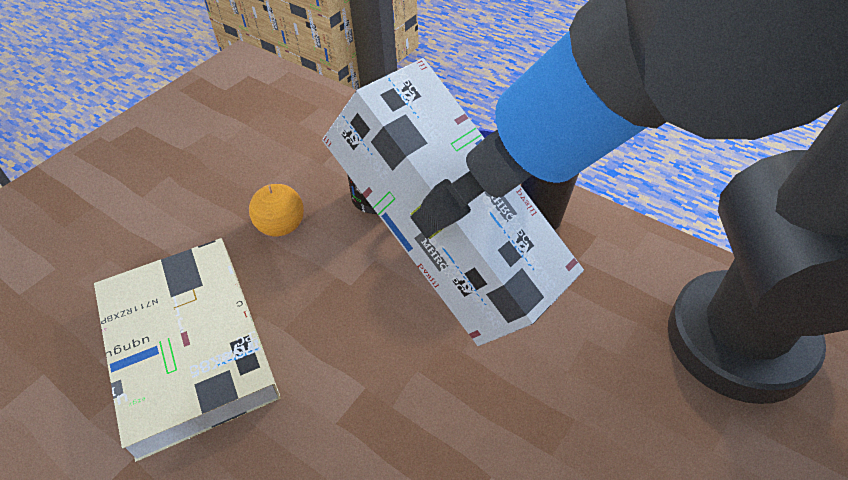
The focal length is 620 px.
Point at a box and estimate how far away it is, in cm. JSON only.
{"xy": [477, 252], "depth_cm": 44.0}
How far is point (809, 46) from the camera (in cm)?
25.6
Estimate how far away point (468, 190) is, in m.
0.398
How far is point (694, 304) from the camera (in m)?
0.612
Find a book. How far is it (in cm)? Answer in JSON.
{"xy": [181, 349], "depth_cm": 60.0}
